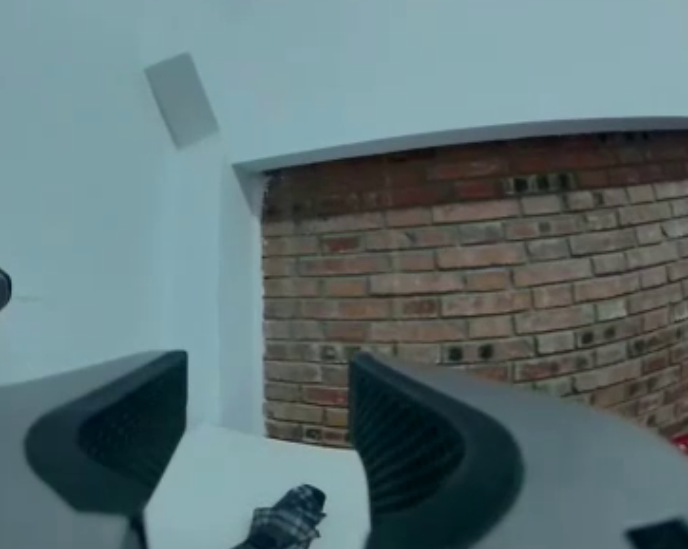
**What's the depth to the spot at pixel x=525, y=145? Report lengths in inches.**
28.9 in.

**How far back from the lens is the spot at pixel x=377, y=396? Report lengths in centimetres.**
9.0 cm.

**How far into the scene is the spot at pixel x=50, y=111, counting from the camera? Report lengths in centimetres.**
27.6 cm.

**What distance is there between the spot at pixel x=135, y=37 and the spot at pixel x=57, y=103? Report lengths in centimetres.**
34.0 cm.

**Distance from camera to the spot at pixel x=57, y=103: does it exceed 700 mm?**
No.

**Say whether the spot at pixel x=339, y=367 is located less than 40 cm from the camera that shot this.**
No.

